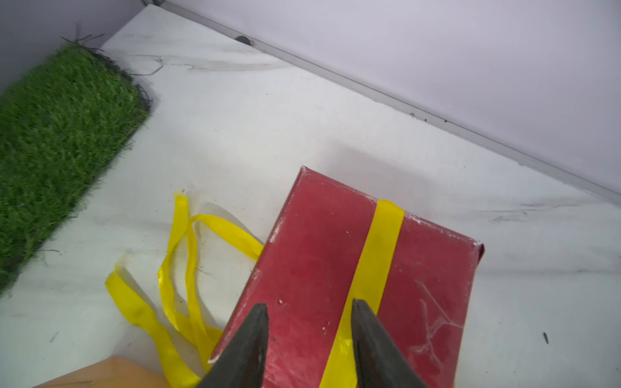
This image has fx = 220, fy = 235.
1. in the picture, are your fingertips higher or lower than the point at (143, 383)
higher
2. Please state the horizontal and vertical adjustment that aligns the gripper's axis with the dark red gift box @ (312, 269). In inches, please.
right: 0.1 inches, down: 0.8 inches
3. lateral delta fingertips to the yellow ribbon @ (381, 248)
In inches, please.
right: 1.9 inches
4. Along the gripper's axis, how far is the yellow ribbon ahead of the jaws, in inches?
2.0 inches
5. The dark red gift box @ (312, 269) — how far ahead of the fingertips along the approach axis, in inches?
1.8 inches
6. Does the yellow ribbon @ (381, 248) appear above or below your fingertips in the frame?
above
